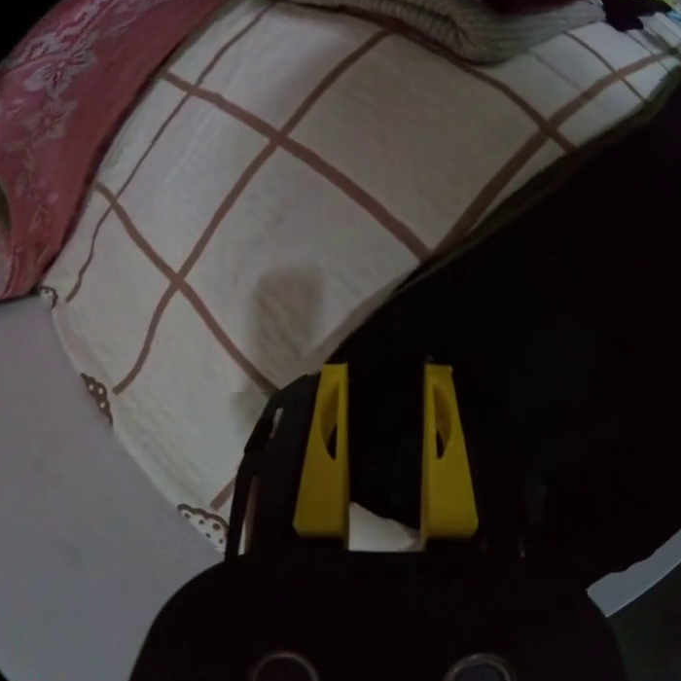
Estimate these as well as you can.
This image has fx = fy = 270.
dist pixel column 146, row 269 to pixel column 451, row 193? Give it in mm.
Roughly 383 mm in a straight line.
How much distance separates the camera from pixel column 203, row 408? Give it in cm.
Maybe 32.1 cm.
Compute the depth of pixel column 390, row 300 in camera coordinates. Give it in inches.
Around 9.2 in.
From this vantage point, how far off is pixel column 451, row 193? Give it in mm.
It's roughly 218 mm from the lens.
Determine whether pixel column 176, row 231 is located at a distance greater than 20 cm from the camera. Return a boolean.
True
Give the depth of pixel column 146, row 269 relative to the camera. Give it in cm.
The camera is 32.4 cm from pixel column 146, row 269.
